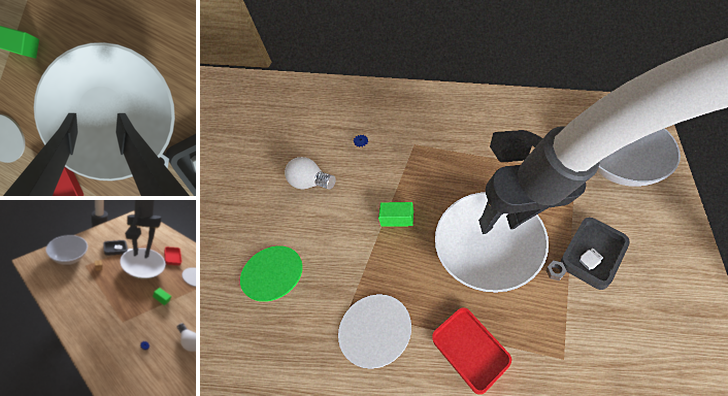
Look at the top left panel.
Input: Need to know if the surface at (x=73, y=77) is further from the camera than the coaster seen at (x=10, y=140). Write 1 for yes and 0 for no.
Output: 0
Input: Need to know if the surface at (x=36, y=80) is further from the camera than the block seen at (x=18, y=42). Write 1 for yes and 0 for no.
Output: 1
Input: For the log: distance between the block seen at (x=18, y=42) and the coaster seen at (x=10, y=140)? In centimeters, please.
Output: About 18.3 centimeters, straight-line.
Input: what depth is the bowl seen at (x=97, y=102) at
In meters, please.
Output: The bowl seen at (x=97, y=102) sits about 0.176 meters away.
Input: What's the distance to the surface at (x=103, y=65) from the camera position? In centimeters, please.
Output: Approximately 15.3 centimeters.
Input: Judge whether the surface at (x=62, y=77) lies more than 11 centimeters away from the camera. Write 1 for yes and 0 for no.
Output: 1
